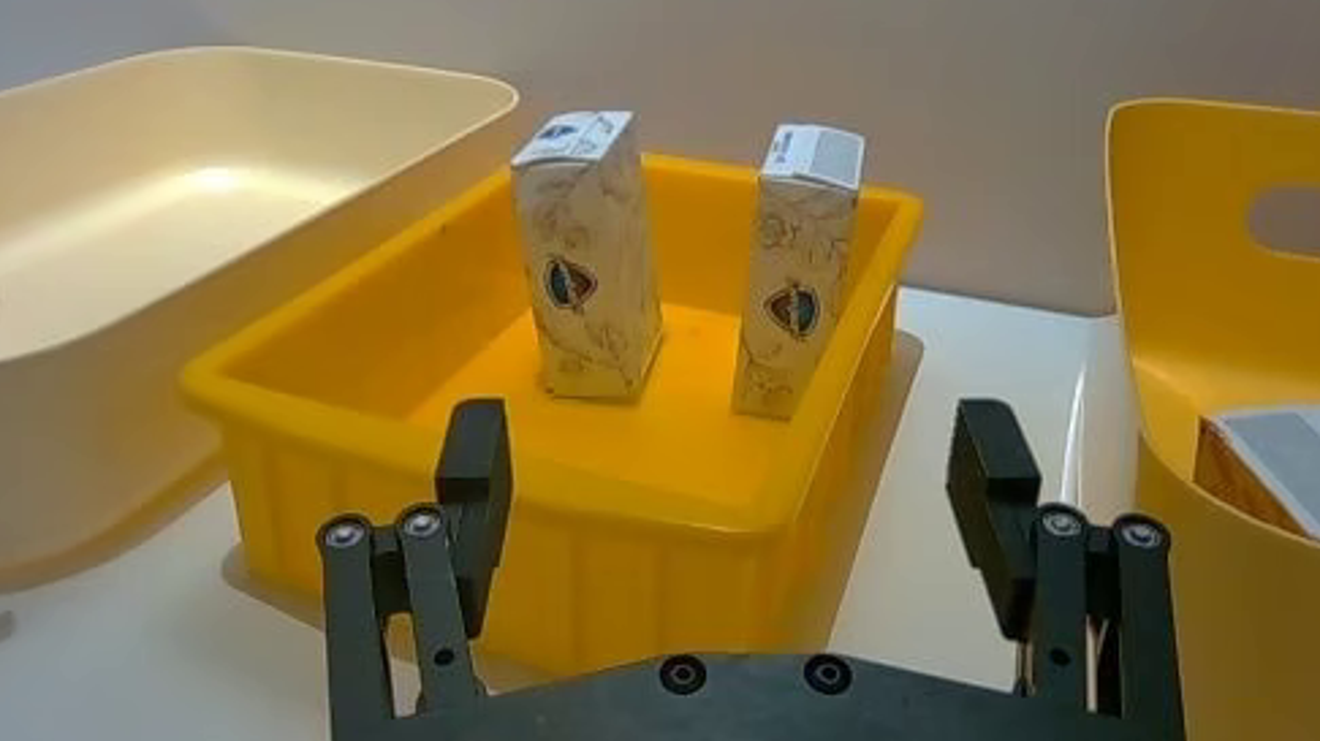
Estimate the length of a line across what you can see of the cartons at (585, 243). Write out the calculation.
Physical span ≈ 11.2 cm
Endpoints: (568, 112), (607, 400)
Apparent span = √((607 - 568)² + (400 - 112)²) = 291 px
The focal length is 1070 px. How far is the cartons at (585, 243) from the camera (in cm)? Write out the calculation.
Depth = focal length × physical span / apparent span = 1070 × 11.2 / 291 = 41.2 cm
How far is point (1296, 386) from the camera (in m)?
0.437
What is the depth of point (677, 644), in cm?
27.1
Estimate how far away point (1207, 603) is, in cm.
19.3
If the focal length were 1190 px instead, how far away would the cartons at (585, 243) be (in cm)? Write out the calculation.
Depth = focal length × physical span / apparent span = 1190 × 11.2 / 291 = 45.8 cm
